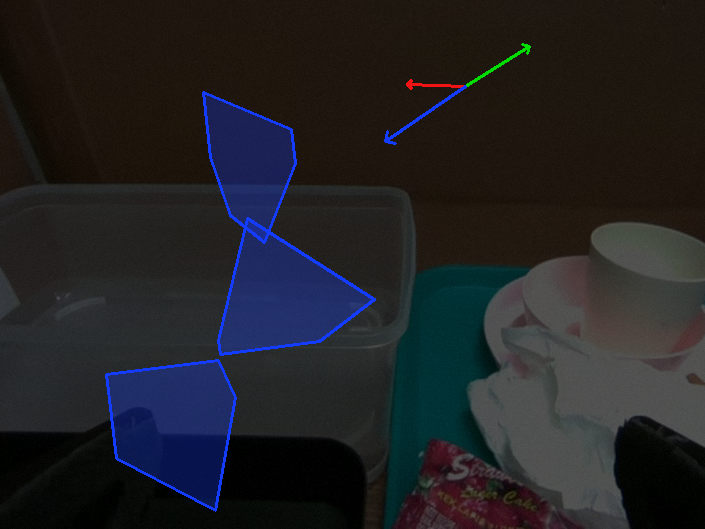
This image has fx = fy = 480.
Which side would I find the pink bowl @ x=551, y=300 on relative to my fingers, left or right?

right

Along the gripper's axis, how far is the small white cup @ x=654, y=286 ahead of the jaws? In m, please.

0.174 m

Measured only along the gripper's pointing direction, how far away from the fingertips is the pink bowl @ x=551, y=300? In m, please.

0.265 m

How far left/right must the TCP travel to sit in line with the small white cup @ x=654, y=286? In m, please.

right by 0.154 m

